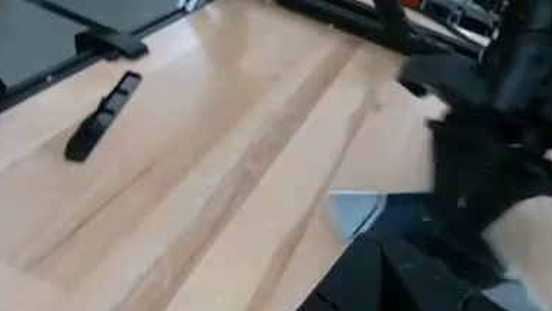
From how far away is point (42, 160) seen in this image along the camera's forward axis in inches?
13.01

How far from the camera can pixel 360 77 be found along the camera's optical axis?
0.51 meters

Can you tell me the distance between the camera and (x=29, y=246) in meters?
0.28

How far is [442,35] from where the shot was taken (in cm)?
60.8

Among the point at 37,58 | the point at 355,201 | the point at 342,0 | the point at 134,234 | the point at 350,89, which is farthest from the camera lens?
the point at 342,0

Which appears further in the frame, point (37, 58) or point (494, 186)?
point (37, 58)

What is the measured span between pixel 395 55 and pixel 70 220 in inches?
16.53

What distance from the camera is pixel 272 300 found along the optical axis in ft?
0.91

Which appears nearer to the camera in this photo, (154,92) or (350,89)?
(154,92)

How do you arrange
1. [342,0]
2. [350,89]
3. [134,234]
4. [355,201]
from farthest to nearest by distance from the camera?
[342,0], [350,89], [355,201], [134,234]

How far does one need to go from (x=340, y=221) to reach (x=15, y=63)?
11.37 inches

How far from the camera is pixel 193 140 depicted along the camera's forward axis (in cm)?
37.7

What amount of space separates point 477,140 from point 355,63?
0.830ft

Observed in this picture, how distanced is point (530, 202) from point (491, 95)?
15.2 cm

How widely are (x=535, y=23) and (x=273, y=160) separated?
0.682 feet

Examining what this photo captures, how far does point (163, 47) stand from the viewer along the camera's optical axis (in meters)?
0.48

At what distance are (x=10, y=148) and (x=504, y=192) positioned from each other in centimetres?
33.8

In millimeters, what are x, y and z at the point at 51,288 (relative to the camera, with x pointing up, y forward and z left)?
(-70, 259, 116)

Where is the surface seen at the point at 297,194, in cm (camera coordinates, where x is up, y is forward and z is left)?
(-2.9, 35.1, -1.7)

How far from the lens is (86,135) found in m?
0.35

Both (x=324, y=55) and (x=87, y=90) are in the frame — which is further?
(x=324, y=55)

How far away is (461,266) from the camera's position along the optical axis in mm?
317

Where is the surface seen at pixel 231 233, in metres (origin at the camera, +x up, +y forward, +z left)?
(-0.050, 0.309, 0.027)
